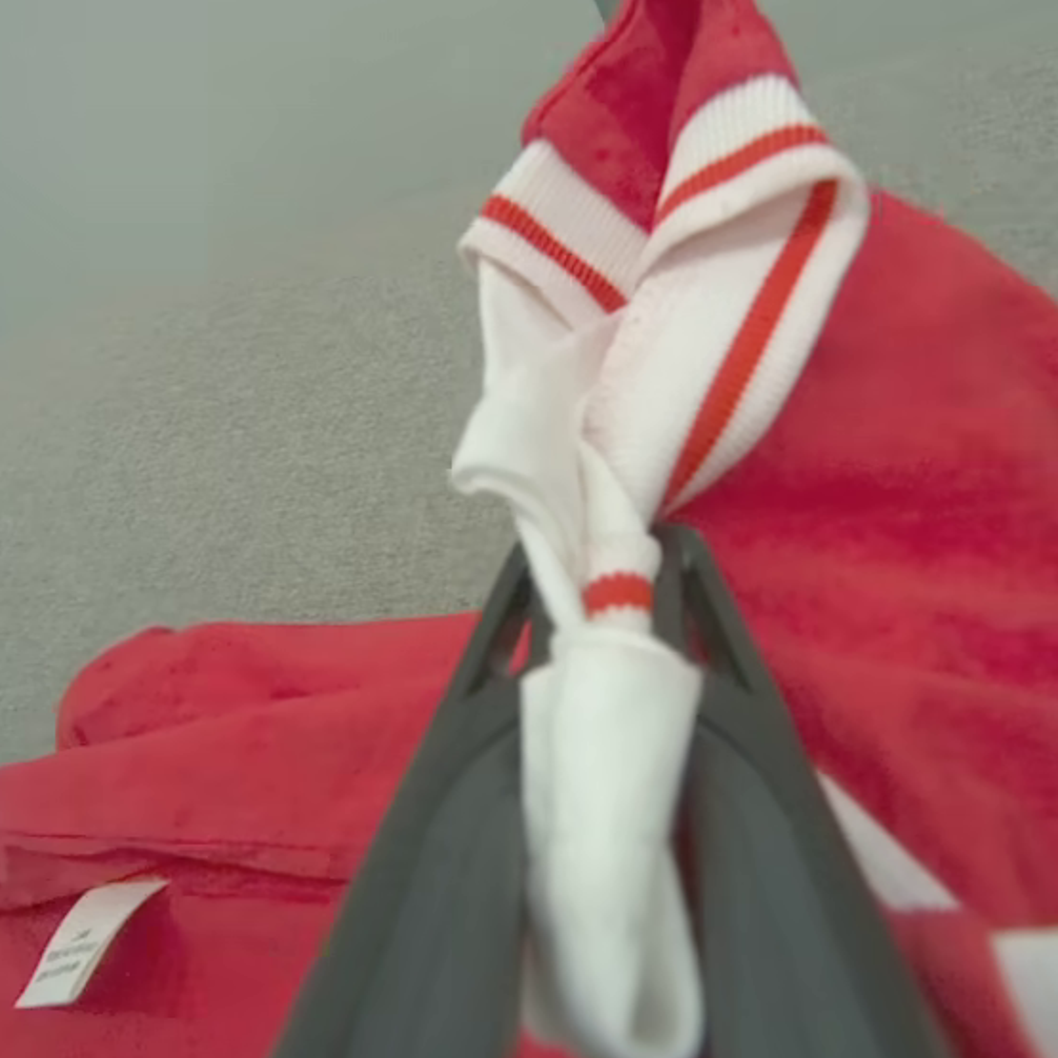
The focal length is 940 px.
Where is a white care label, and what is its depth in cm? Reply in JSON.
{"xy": [86, 929], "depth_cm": 20.7}
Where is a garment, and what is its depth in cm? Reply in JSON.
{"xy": [959, 506], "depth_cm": 13.5}
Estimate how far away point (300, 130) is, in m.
0.78
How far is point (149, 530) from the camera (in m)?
0.35
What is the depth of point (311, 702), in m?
0.21
